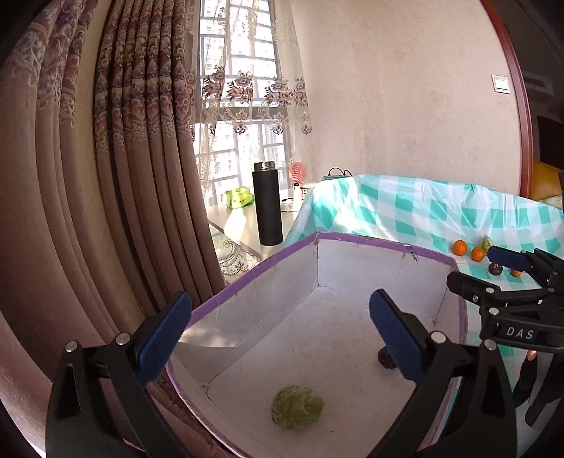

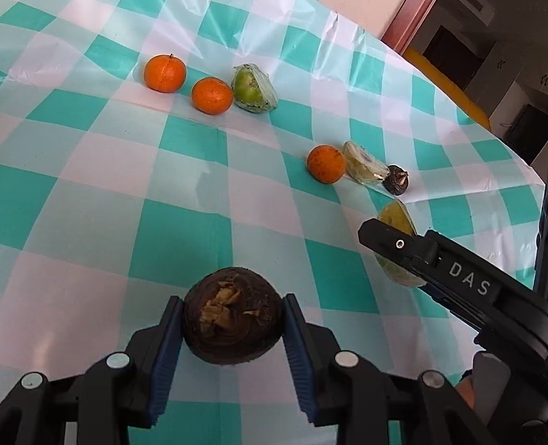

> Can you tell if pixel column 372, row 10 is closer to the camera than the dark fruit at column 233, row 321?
No.
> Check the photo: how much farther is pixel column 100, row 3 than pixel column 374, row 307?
0.039 meters.
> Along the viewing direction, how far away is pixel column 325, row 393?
0.067 meters.
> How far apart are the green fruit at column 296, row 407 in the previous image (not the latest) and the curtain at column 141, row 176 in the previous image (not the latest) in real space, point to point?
0.718 meters.
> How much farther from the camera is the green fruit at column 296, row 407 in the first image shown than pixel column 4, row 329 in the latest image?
0.093 meters.
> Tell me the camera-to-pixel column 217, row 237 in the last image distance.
0.176 meters.
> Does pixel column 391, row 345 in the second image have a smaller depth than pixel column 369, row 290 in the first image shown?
Yes.
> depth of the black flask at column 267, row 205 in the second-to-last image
0.547 meters.
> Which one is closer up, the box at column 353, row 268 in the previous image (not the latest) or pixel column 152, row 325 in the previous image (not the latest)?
Pixel column 152, row 325 in the previous image (not the latest).
